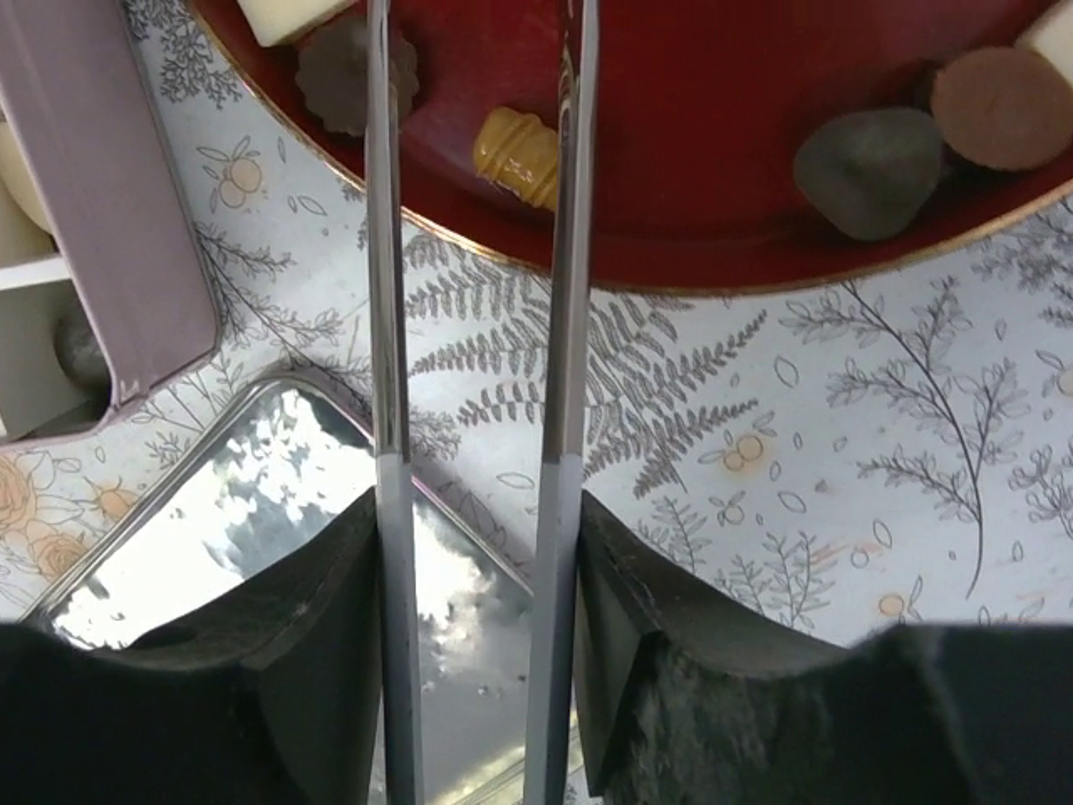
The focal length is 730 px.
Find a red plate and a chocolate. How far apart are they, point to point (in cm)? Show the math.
Red plate: at (730, 74), depth: about 18.8 cm
Chocolate: at (1006, 108), depth: about 16.9 cm
Difference across the image: about 6.1 cm
Depth difference = 18.8 - 16.9 = 1.9 cm
Total distance = sqrt(difference across the image^2 + depth difference^2) = sqrt(6.1^2 + 1.9^2) = 6.4 cm
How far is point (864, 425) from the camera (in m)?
0.22
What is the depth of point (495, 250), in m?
0.19
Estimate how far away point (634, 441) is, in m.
0.23
